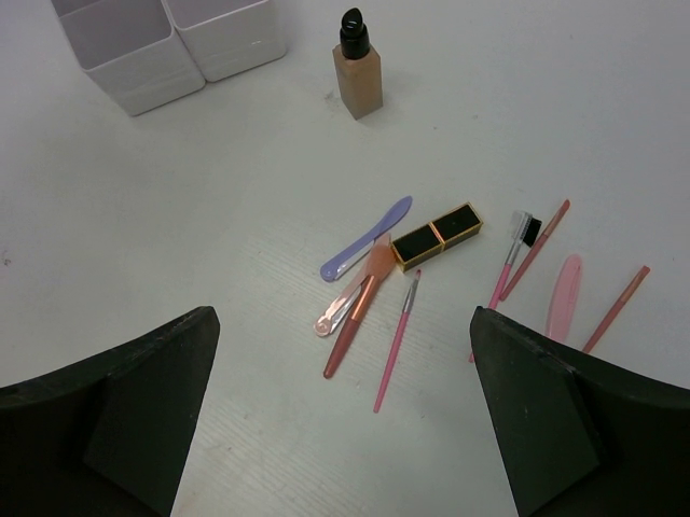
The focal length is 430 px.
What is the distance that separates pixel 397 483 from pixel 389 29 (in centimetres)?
42.5

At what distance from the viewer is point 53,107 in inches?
18.34

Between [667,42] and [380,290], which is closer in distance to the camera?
[380,290]

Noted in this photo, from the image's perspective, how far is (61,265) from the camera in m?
0.401

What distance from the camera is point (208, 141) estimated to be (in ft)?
1.392

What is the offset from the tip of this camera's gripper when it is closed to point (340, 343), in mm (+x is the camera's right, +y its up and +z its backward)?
(-1, -48, -192)

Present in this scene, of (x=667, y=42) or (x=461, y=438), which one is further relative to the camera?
(x=667, y=42)

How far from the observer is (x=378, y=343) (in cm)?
34.2

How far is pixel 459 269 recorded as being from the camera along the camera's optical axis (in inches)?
13.86

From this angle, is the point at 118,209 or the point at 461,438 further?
the point at 118,209

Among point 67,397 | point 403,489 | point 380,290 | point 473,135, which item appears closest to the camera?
point 67,397

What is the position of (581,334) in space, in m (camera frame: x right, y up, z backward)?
(0.185, -0.060, -0.324)

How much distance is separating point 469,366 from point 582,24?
355mm

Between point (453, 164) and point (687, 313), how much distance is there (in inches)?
8.50

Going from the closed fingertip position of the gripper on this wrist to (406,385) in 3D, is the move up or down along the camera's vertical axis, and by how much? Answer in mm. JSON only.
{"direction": "down", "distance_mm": 79}

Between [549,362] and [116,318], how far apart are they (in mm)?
378

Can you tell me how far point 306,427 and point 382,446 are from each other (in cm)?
5.9

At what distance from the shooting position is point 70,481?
7.2 cm

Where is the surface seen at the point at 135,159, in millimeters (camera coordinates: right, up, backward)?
(-209, 99, -429)

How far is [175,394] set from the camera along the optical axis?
0.113 meters

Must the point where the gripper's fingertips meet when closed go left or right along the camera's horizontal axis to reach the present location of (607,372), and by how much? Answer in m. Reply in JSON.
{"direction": "right", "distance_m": 0.054}

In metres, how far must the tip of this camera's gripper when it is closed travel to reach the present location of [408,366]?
0.202

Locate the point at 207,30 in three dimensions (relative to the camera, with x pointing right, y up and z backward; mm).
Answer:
(-123, 207, -386)

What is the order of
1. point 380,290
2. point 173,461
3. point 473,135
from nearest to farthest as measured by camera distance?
point 173,461, point 380,290, point 473,135

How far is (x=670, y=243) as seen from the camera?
0.337m

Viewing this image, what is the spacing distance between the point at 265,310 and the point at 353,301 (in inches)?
2.96

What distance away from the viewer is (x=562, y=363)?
0.090 m
